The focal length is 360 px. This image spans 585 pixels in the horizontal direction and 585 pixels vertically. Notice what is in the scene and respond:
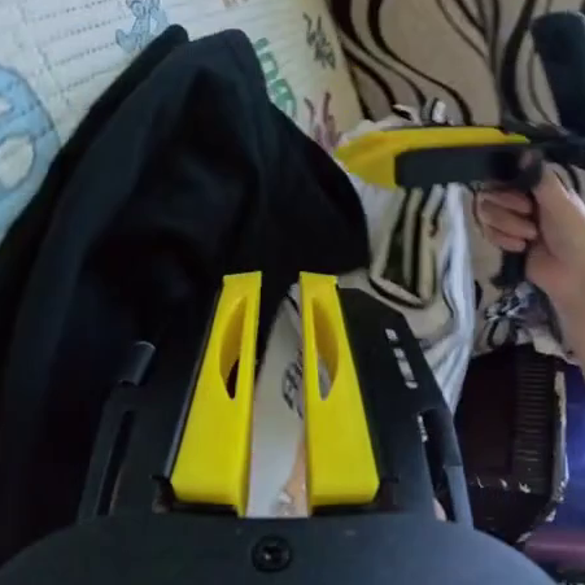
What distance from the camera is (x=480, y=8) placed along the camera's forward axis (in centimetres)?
42.1

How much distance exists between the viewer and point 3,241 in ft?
0.462

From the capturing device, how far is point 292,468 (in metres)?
0.382

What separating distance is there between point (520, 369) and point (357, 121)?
69.3 cm

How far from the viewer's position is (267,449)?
0.344 metres

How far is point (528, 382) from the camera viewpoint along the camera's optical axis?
0.750m

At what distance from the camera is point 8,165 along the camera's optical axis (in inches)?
5.50

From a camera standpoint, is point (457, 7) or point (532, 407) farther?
point (532, 407)

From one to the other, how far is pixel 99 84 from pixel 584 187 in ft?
2.435

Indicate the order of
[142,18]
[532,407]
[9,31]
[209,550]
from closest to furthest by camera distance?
[209,550], [9,31], [142,18], [532,407]

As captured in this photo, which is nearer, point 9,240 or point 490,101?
point 9,240

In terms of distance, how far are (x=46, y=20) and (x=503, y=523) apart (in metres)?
1.072

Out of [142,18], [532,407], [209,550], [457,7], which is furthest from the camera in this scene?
[532,407]

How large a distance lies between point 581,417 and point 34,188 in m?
1.045

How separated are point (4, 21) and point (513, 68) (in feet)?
2.174

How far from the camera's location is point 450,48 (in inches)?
18.22

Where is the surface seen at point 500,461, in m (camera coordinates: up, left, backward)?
(-0.363, -0.441, -0.660)

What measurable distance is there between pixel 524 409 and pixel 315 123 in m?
0.748

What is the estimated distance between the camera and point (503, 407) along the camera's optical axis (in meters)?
0.742

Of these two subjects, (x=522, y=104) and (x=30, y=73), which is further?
(x=522, y=104)

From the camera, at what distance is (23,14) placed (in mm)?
127

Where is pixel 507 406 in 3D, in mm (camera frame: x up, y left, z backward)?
(-268, -496, -737)

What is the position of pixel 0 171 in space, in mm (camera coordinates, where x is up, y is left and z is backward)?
(57, 143, -137)
